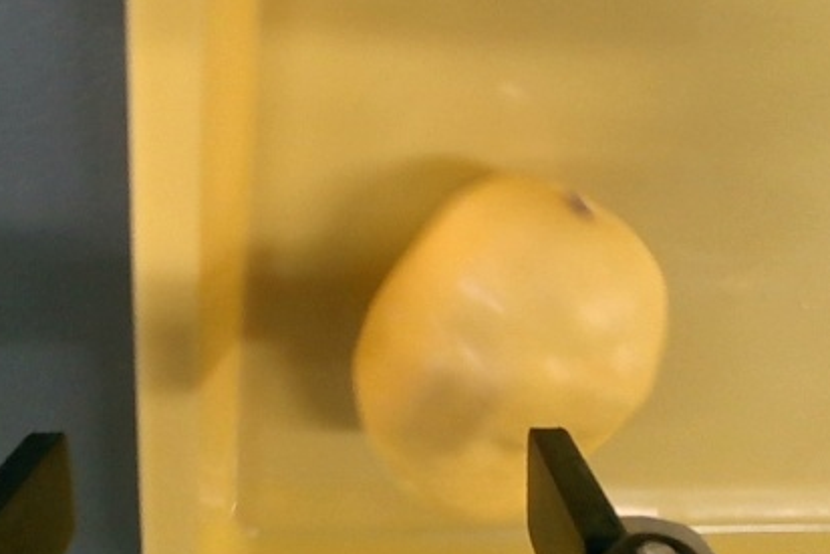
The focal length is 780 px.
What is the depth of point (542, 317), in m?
0.186
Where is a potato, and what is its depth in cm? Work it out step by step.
Position in the image: (504, 341)
Opposite edges: (387, 461), (624, 224)
Span in pixels = √((624 - 387)² + (461 - 224)²) = 335 px
Actual span ≈ 8.5 cm
Distance from the camera = focal length × actual span / span in pixels = 780 × 8.5 / 335 = 19.8 cm
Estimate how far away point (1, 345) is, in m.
0.212
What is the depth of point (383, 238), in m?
0.202
